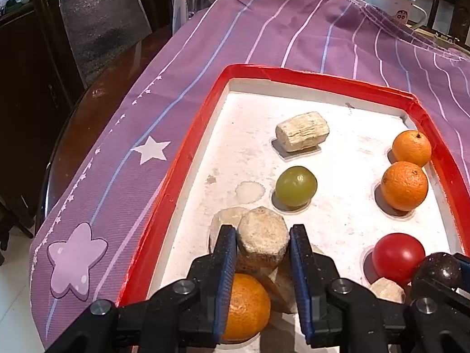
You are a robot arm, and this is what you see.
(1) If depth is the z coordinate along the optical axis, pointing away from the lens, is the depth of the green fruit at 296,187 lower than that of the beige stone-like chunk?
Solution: no
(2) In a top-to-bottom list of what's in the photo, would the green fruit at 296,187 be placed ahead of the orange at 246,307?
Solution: yes
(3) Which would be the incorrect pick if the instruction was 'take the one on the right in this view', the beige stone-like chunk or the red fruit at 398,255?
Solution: the beige stone-like chunk
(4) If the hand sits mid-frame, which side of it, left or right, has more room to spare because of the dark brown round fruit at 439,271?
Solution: left
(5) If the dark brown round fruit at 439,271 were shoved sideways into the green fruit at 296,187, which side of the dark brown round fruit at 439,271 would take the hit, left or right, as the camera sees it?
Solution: left
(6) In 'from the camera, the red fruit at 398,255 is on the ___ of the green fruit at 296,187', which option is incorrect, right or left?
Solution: left
